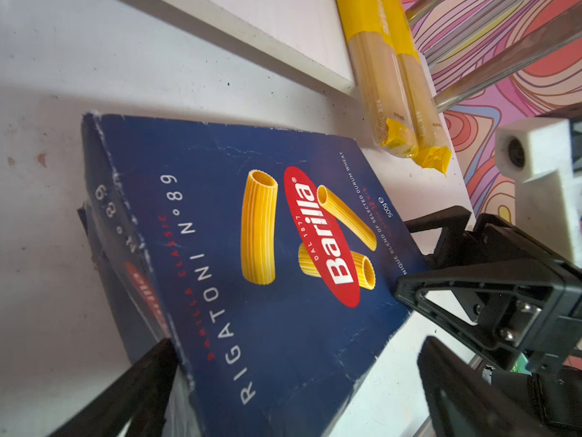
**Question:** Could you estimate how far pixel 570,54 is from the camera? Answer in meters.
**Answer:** about 0.53 metres

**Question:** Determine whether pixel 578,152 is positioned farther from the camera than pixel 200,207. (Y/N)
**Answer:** Y

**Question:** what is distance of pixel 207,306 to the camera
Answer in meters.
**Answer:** about 0.09 metres

